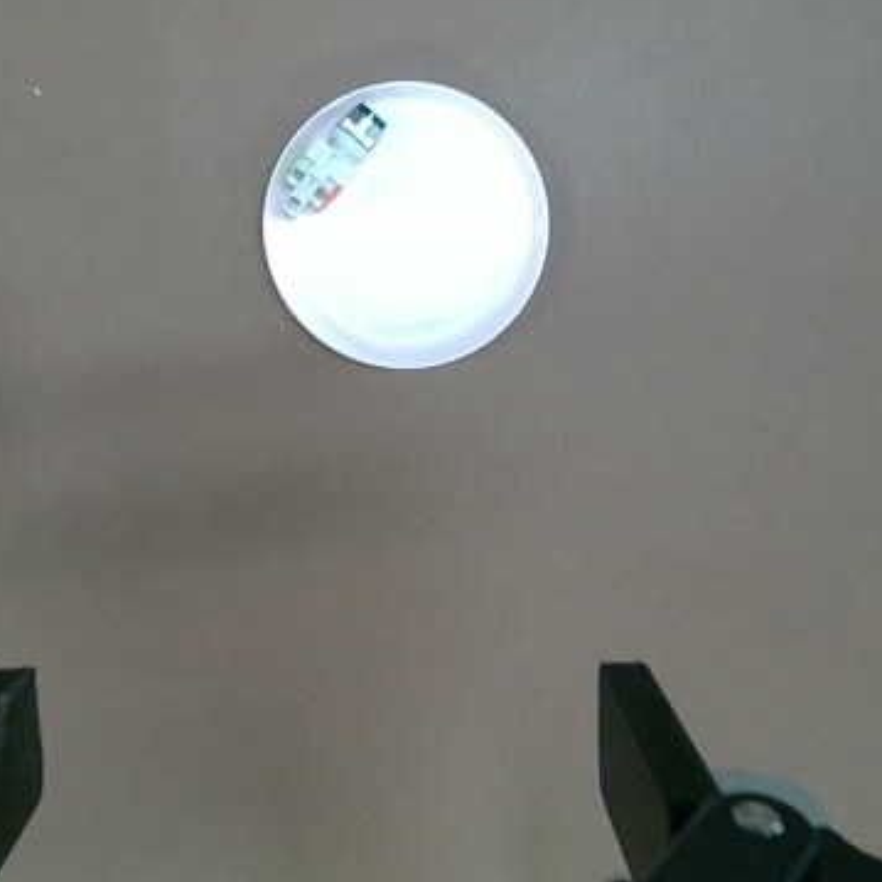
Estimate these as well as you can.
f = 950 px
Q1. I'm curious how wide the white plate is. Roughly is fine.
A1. 18 cm

